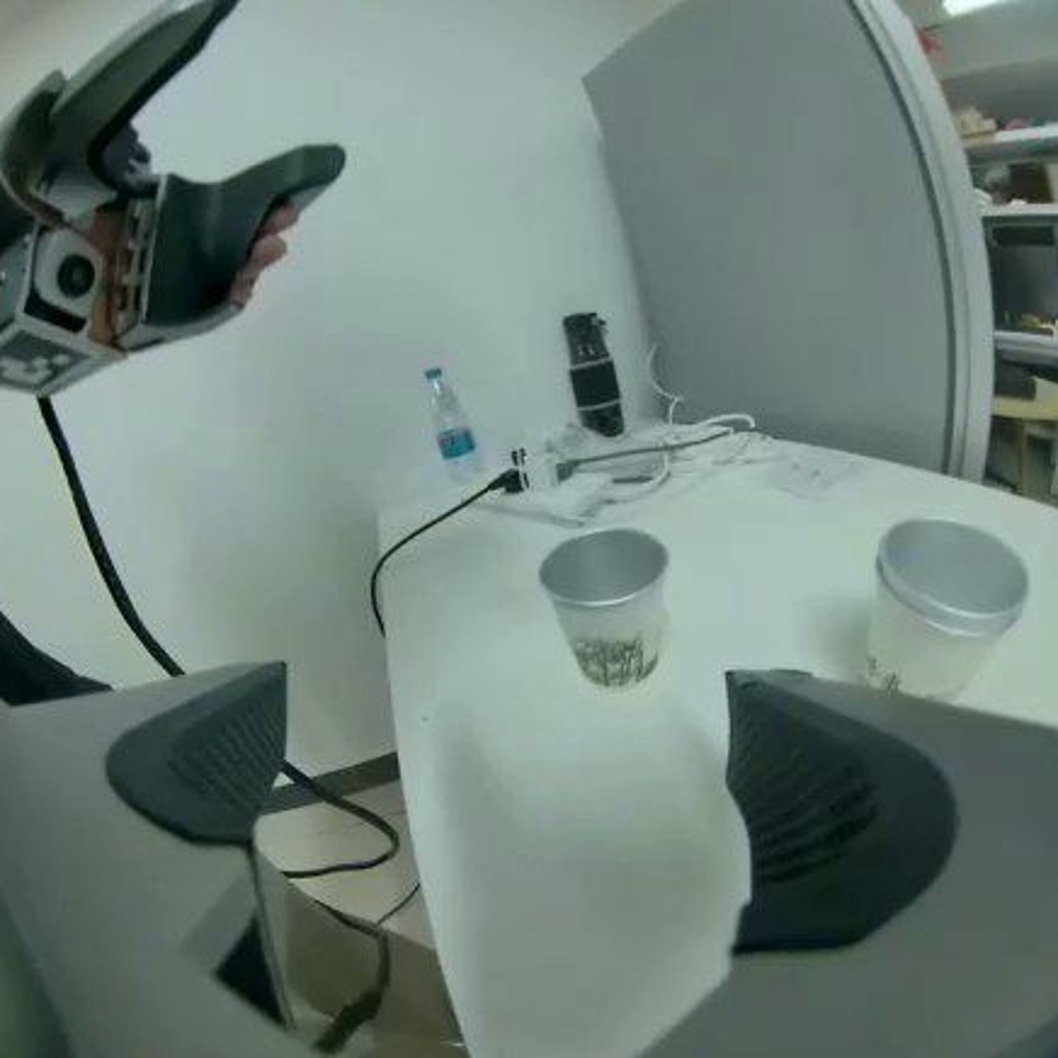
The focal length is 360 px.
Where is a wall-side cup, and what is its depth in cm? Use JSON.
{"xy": [607, 605], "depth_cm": 17.3}
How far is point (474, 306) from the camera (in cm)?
64.4
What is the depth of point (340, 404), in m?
0.619
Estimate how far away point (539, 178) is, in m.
0.611
